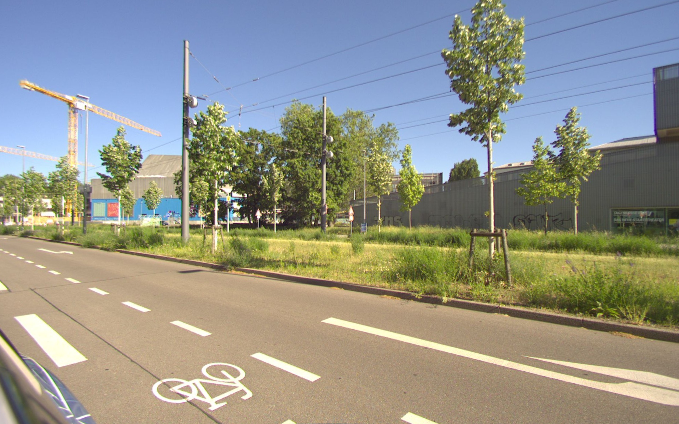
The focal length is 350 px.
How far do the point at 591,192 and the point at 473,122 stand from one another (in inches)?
1203

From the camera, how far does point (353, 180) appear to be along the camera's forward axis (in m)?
57.0

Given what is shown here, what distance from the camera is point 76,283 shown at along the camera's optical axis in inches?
322

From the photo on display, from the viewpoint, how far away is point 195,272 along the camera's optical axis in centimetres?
985

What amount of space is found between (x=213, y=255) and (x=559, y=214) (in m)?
31.8

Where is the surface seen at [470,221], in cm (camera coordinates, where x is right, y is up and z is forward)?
(1474, -112, 3809)

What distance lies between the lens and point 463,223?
3857 centimetres

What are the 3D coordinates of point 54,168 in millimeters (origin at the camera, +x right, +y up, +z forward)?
(-21065, 3085, 26571)

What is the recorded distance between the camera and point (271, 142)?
55228mm

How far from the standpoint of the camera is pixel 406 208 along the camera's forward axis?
120ft

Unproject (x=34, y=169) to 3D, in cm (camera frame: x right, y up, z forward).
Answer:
(-2861, 385, 3365)

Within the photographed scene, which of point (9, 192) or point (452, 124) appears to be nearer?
point (452, 124)

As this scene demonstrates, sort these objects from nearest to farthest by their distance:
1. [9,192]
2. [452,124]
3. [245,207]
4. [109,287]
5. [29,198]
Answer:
[452,124], [109,287], [29,198], [9,192], [245,207]

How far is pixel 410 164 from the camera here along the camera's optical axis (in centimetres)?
3634

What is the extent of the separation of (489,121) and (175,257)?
427 inches

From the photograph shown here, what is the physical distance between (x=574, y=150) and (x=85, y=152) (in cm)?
2629

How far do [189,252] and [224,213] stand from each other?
44599 mm

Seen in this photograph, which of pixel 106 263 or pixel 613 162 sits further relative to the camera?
pixel 613 162

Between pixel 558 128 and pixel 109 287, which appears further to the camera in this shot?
pixel 558 128

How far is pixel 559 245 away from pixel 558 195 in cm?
1679

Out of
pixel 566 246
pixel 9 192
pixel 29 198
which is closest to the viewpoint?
pixel 566 246

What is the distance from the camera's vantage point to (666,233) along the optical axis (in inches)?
1073

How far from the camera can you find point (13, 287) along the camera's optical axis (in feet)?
25.8
